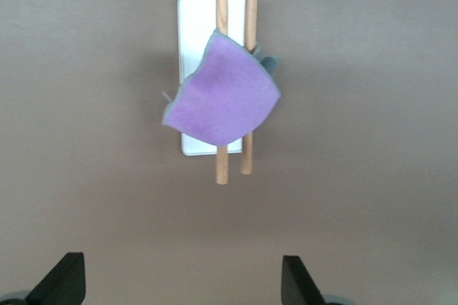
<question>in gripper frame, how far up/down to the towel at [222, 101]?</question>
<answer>Up: 9.5 cm</answer>
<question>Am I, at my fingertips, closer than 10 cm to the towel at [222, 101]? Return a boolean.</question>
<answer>False</answer>
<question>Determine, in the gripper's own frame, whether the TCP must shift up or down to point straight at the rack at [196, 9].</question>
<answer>Up</answer>
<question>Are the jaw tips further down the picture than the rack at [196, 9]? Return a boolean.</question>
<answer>True</answer>
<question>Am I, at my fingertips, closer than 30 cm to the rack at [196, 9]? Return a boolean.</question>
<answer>False</answer>
